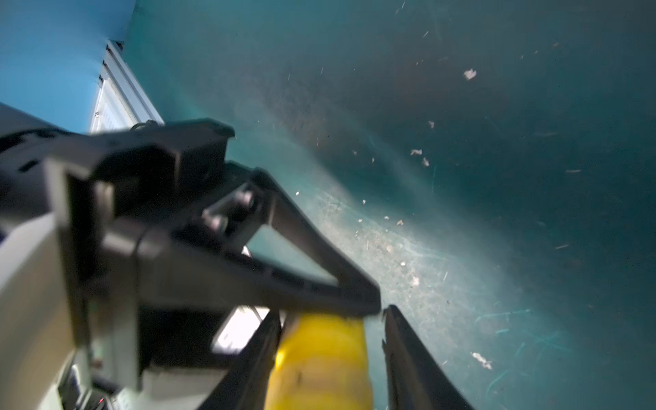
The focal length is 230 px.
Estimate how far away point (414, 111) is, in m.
0.177
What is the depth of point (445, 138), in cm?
16.8
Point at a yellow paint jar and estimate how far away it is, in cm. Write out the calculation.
Pixel: (319, 362)
Edge pixels: (274, 361), (368, 361)
Span in pixels = 368 − 274 = 94 px
Real span ≈ 3.2 cm
Distance = focal length × real span / span in pixels = 230 × 3.2 / 94 = 7.8 cm
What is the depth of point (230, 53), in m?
0.268
